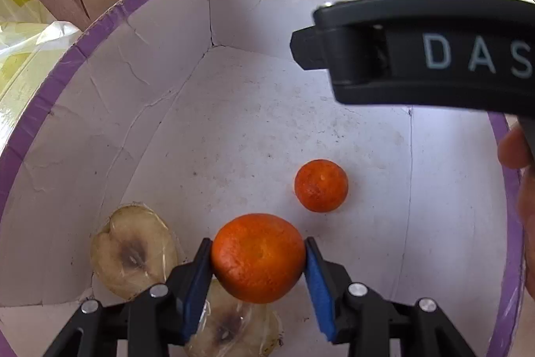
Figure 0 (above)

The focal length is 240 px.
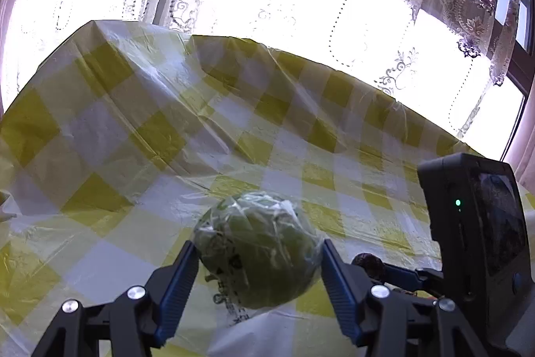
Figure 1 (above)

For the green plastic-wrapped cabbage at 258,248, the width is 0.051 m.
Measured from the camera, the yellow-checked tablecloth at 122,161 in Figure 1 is 0.231 m away.
